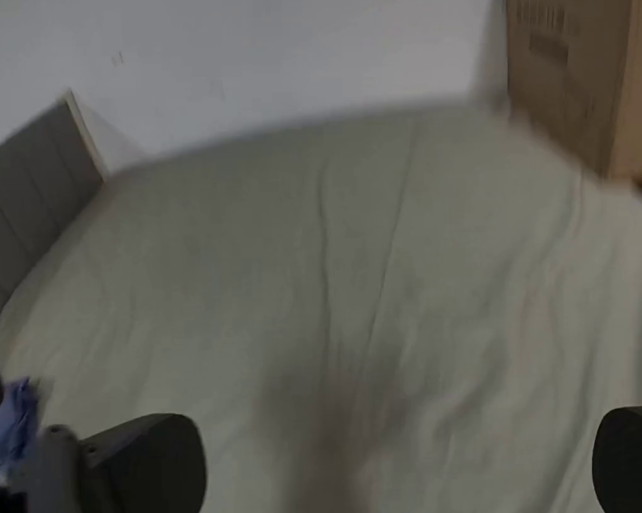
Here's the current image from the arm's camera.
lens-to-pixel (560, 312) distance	347 mm
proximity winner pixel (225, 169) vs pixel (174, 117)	pixel (225, 169)
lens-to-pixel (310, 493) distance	294 mm
